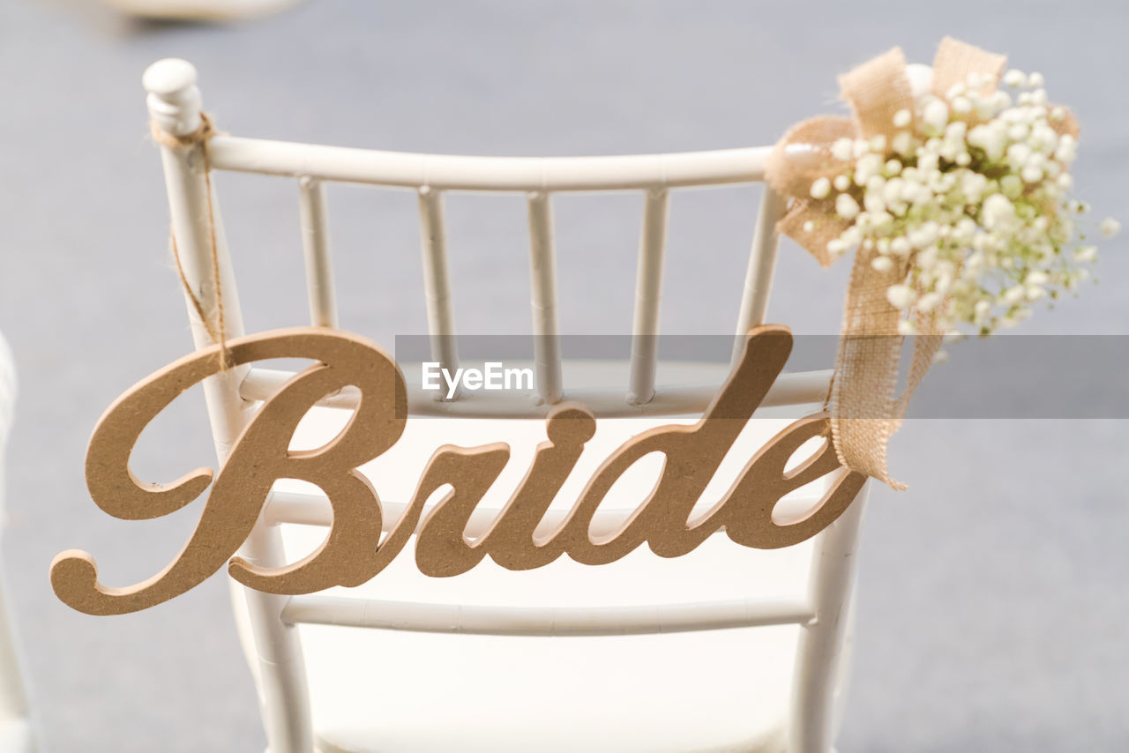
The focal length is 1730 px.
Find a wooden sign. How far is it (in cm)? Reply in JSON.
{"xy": [446, 466], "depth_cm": 115.5}
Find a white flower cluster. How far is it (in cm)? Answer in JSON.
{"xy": [968, 205], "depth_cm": 99.6}
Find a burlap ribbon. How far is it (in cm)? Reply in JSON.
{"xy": [867, 288], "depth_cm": 105.5}
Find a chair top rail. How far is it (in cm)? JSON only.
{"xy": [488, 167], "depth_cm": 100.2}
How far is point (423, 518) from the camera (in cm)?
119.5
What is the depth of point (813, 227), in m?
1.028
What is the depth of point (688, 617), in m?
1.270
